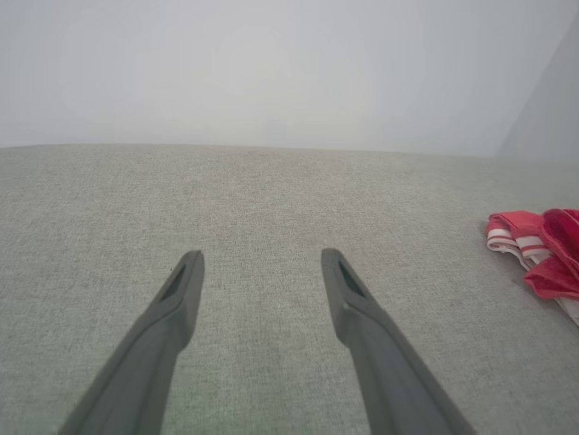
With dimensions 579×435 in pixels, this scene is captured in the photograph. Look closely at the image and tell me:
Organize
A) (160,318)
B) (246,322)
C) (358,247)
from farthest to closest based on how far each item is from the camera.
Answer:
(358,247) > (246,322) > (160,318)

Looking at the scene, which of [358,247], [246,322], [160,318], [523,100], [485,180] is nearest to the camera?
[160,318]

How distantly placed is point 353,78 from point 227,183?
0.388 meters

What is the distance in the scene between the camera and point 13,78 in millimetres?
435

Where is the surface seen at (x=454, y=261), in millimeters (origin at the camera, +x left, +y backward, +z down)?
(-132, -247, 35)

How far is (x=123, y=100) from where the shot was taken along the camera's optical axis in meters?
0.495

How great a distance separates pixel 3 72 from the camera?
42.6cm

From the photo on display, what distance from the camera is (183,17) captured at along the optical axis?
0.440 m

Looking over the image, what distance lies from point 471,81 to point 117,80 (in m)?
0.679

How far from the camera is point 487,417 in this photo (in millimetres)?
164

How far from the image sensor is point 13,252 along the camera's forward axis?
199 millimetres

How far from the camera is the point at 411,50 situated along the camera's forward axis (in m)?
0.547

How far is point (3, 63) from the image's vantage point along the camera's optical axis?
41.9 centimetres

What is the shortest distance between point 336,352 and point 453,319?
88mm

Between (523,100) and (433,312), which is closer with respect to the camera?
(433,312)

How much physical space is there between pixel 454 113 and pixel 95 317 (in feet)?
2.396

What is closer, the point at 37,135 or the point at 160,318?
the point at 160,318

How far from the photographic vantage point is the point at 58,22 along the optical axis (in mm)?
406

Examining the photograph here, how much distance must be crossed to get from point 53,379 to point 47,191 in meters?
0.196

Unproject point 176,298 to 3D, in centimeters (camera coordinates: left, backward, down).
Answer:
(3.0, -7.7, 2.2)

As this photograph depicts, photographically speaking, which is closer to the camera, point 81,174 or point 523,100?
point 81,174

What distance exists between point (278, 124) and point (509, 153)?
58.1 centimetres

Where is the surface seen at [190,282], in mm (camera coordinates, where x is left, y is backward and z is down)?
(28, -84, 19)
